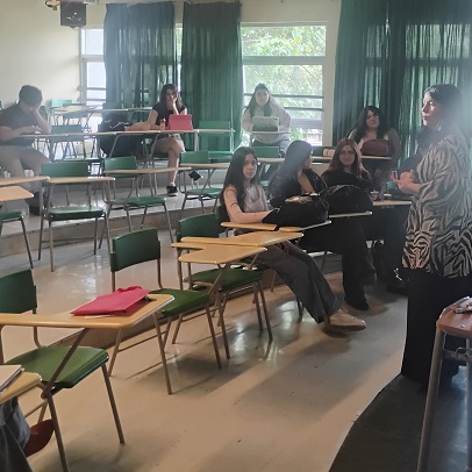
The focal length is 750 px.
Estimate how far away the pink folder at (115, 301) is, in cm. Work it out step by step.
Opposite edges: (71, 311), (146, 297)
Real size ≈ 34.8 cm
Apparent size = √((146 - 71)² + (311 - 297)²) = 76 px
Depth = focal length · real size / apparent size = 750 · 34.8 / 76 = 343.4 cm
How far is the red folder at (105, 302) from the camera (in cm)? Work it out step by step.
Opposite edges: (72, 310), (147, 296)
Real size ≈ 34.9 cm
Apparent size = √((147 - 72)² + (310 - 296)²) = 76 px
Depth = focal length · real size / apparent size = 750 · 34.9 / 76 = 344.4 cm
